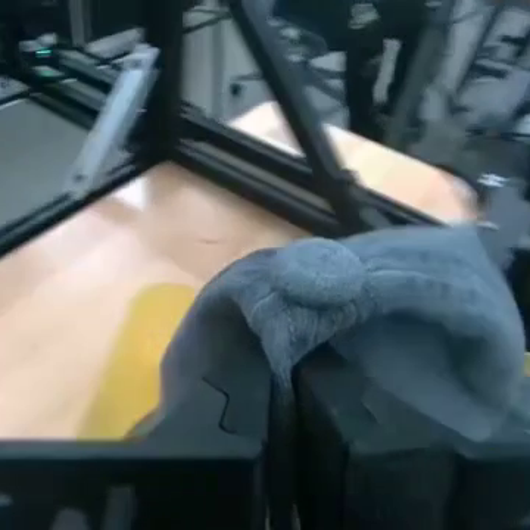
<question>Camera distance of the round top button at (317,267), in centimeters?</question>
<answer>I'd say 9.2 centimeters.</answer>
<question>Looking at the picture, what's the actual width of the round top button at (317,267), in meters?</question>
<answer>About 0.018 meters.</answer>
